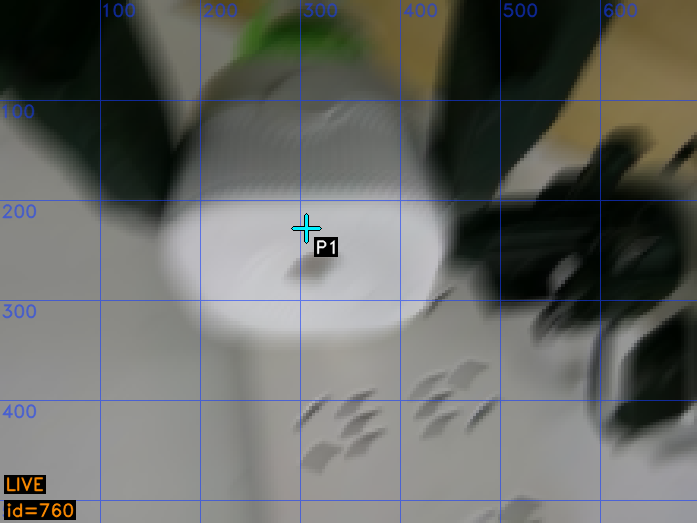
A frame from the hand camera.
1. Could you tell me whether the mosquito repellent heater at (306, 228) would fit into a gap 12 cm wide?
Yes.
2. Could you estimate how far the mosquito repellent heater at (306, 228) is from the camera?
7.4 cm.
